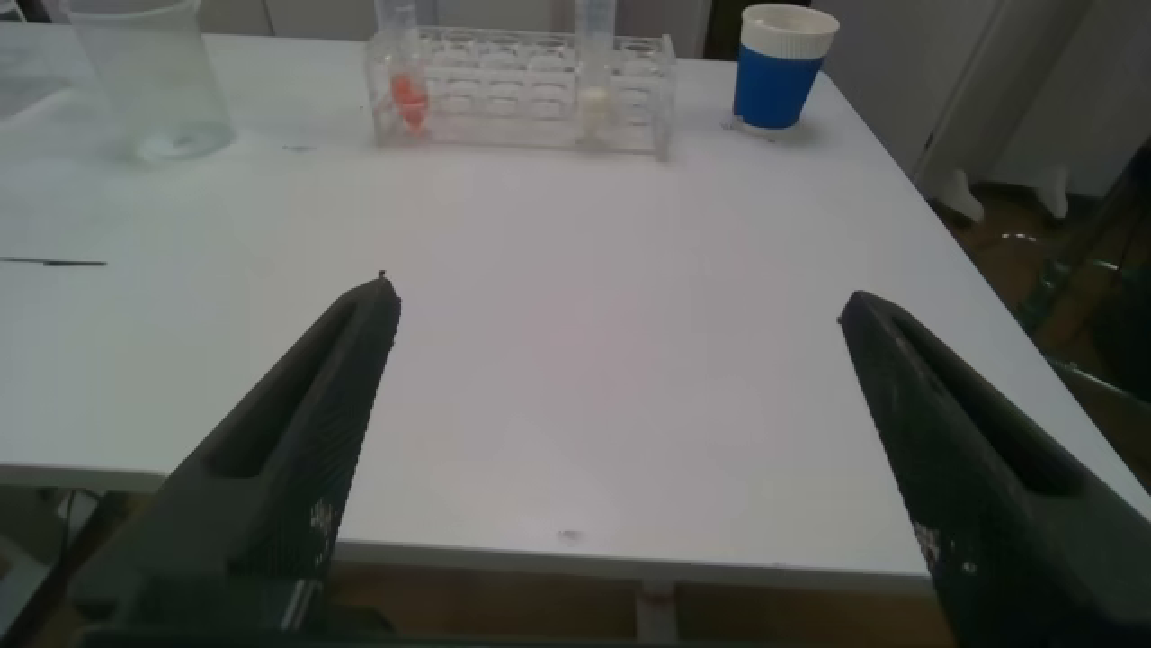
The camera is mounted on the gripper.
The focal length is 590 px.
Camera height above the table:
22.8 centimeters
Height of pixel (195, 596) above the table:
16.3 centimeters
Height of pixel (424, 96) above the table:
3.6 centimeters
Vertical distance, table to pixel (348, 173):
0.0 centimeters
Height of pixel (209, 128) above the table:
1.7 centimeters
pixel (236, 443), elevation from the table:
16.0 centimeters
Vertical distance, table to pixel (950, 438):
15.9 centimeters
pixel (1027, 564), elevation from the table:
16.1 centimeters
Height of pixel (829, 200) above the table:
0.0 centimeters
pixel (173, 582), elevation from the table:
16.5 centimeters
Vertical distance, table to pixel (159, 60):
7.2 centimeters
